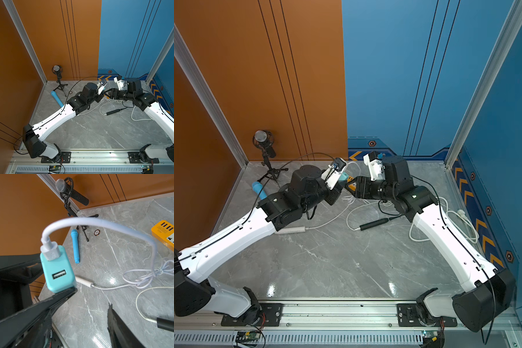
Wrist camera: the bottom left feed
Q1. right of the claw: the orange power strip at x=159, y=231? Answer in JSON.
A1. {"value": true}

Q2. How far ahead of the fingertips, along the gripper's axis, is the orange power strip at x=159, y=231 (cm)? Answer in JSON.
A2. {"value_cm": 28.1}

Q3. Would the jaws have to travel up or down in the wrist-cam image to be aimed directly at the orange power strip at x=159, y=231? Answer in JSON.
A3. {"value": "up"}

